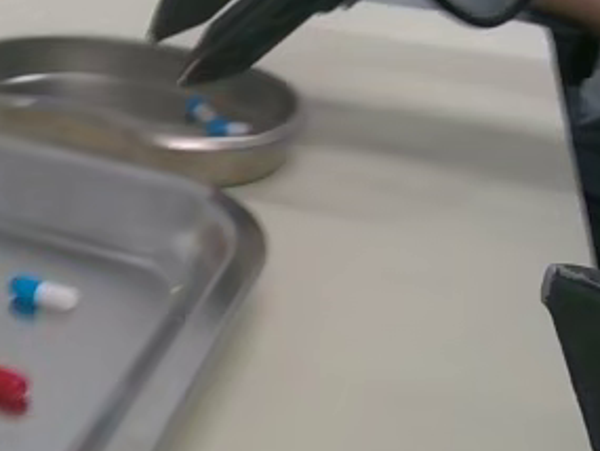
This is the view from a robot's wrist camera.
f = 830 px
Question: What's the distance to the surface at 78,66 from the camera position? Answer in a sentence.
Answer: Relative to the camera, the surface at 78,66 sits at a depth of 431 millimetres.

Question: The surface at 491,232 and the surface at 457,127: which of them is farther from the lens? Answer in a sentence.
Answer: Of the surface at 491,232 and the surface at 457,127, the more remote from the camera is the surface at 457,127.

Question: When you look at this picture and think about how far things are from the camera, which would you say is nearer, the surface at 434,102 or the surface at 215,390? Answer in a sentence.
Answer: Between the surface at 434,102 and the surface at 215,390, the one that comes first in depth is the surface at 215,390.

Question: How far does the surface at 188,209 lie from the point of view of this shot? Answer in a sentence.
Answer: The camera sees the surface at 188,209 at a depth of 286 millimetres.

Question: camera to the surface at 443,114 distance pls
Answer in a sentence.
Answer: Measured from the camera, the surface at 443,114 is 463 millimetres away.

